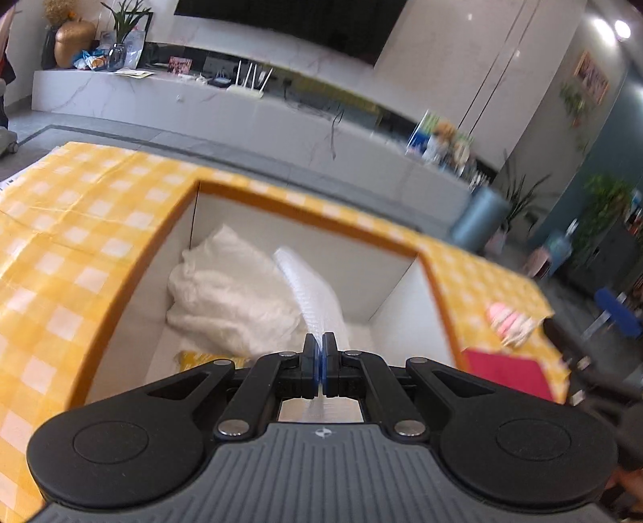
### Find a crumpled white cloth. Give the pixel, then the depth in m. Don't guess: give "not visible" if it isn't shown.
<228, 297>, 0.23 metres

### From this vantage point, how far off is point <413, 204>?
That's 1.75 metres.

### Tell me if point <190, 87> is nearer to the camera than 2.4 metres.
yes

